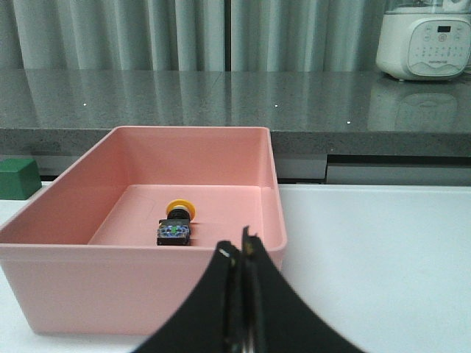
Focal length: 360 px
right shift needed to reach the button? Yes or no?
Answer:
No
Estimate the sideways and vertical offset of the pink bin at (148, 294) from the gripper's line of sight. No need to be exact.
Answer:
75 millimeters left and 134 millimeters down
How much approach distance remains between the fingertips and the pink bin? No need to be exact.
Answer:
148 millimeters
Tell me how much farther the gripper must advance to line up with the button. No need to be exact.
Answer:
288 millimeters
